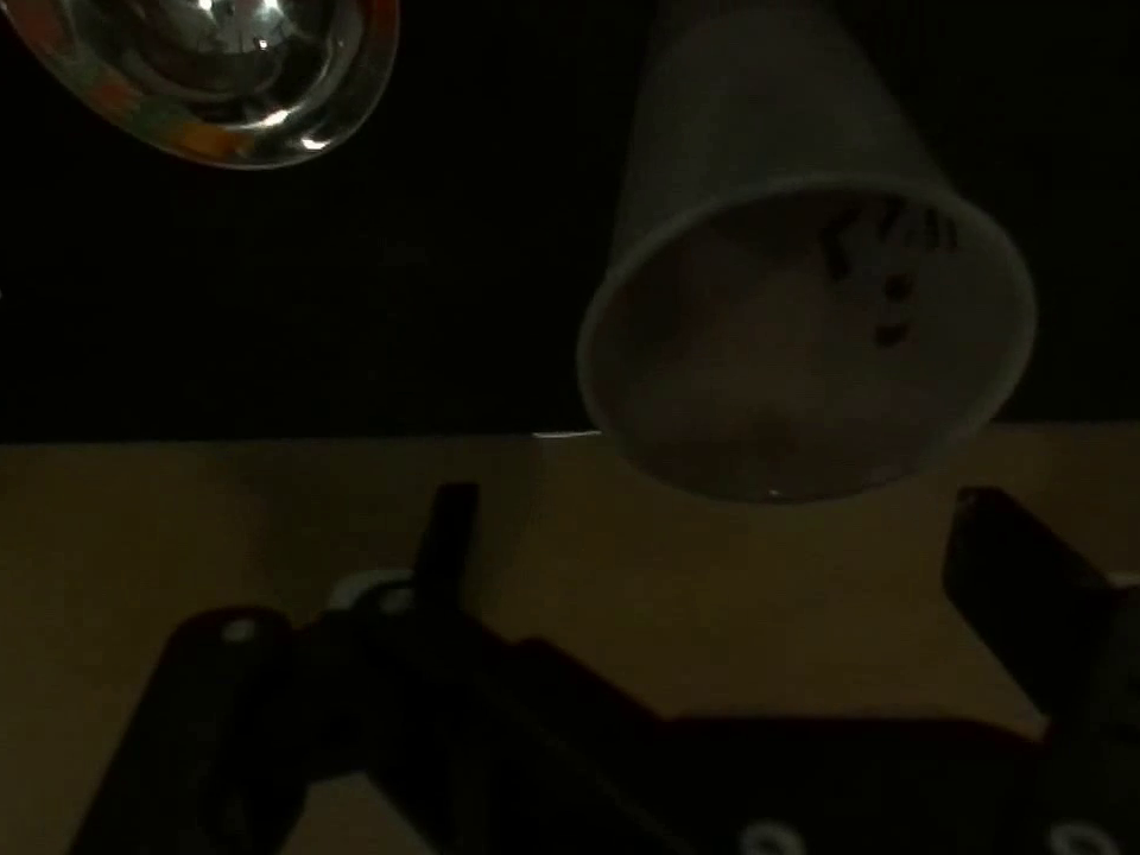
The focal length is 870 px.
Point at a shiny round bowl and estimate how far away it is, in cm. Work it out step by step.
Position in the image: (240, 81)
Opposite edges: (63, 84), (385, 84)
Apparent span = 385 − 63 = 322 px
Real span ≈ 10.1 cm
Depth = focal length × real span / apparent span = 870 × 10.1 / 322 = 27.3 cm
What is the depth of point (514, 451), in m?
0.46
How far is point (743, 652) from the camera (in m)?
0.38
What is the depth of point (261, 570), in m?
0.43
